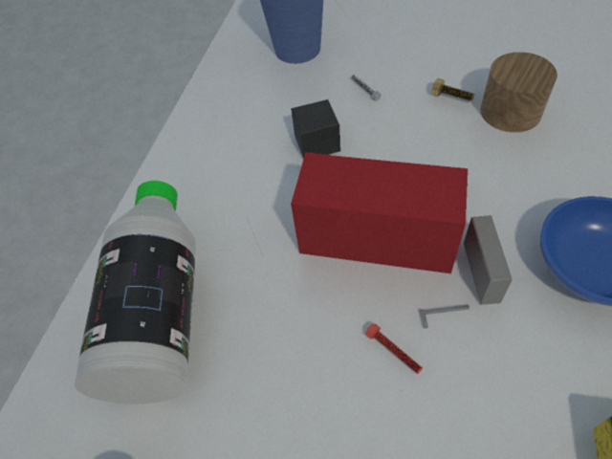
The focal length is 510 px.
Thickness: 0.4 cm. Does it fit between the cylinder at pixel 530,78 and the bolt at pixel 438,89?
Yes.

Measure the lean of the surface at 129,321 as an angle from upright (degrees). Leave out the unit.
78

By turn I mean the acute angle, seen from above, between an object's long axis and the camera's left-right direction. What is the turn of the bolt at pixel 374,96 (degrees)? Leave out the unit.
57

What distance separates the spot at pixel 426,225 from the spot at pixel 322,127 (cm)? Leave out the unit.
13.5

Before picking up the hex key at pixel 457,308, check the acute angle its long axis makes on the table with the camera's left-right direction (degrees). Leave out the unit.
5

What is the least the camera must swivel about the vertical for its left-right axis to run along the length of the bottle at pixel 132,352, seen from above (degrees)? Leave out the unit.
86

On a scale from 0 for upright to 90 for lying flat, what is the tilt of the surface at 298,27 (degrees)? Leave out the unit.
7

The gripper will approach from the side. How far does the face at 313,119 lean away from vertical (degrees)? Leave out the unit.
90

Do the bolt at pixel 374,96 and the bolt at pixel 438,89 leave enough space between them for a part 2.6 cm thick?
Yes.

